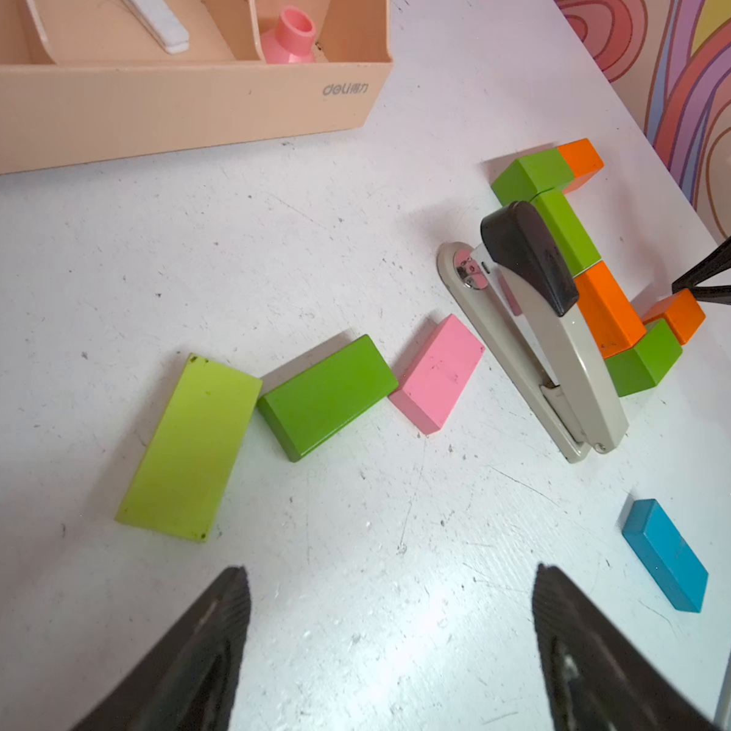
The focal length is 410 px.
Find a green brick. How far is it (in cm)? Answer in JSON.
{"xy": [327, 395], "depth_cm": 17.7}
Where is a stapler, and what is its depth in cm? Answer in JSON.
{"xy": [541, 328], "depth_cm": 22.8}
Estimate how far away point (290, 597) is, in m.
0.16
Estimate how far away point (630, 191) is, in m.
0.43
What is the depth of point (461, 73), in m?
0.35
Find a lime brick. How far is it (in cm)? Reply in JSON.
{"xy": [190, 446], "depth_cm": 14.7}
